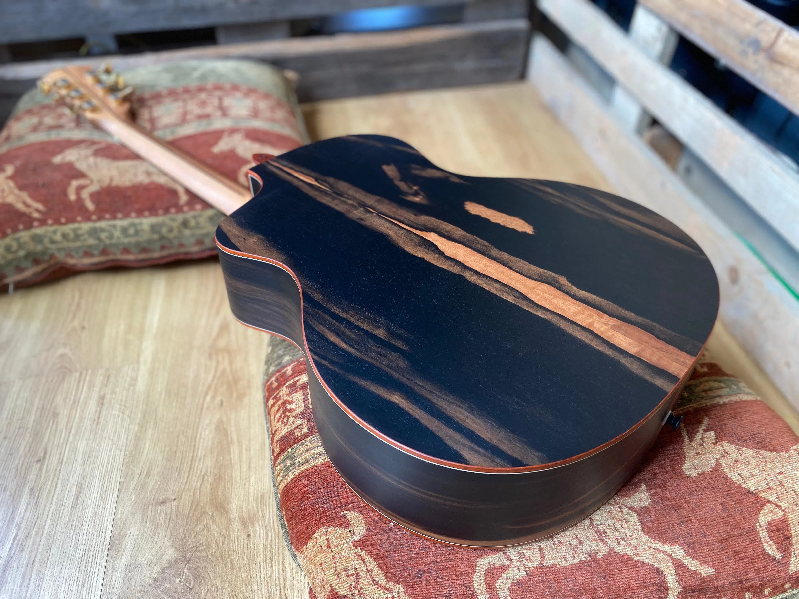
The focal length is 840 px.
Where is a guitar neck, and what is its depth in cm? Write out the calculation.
Position in the image: (178, 165)
Endpoints: (97, 119), (244, 204)
Apparent size = sqrt((244 - 97)^2 + (204 - 119)^2) = 170 px
Physical size ≈ 18.0 cm
Distance from the camera = focal length * physical size / apparent size = 840 * 18.0 / 170 = 88.9 cm
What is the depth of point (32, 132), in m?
0.983
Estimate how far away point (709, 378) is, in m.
0.722
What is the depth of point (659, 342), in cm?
59.0
